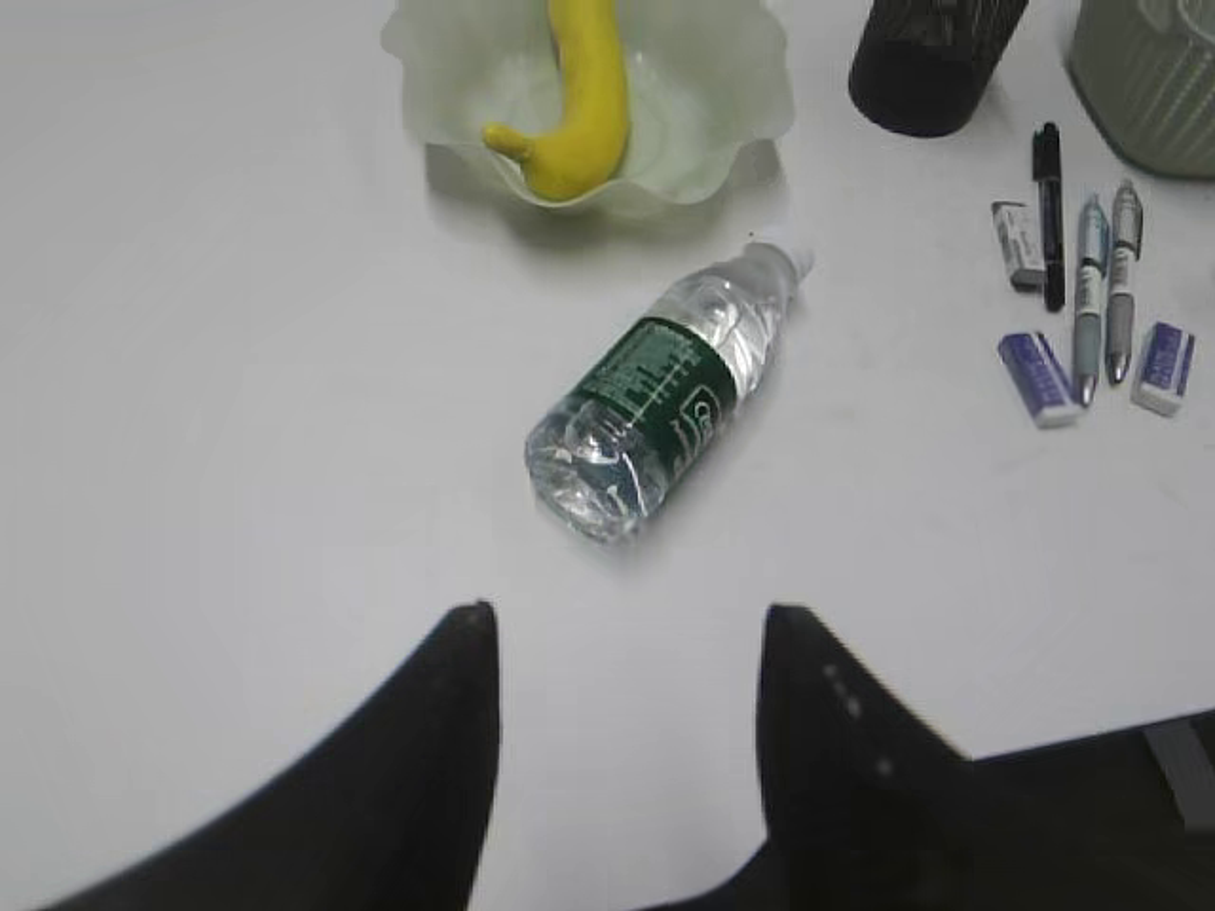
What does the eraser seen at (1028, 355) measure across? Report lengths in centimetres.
around 2.2 centimetres
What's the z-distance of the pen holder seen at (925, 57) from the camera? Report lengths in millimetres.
around 507 millimetres
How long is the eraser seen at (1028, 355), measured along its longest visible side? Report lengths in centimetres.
around 4.9 centimetres
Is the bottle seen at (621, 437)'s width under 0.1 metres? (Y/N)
Y
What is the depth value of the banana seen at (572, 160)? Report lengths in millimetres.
around 452 millimetres
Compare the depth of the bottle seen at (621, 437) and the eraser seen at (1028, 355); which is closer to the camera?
the bottle
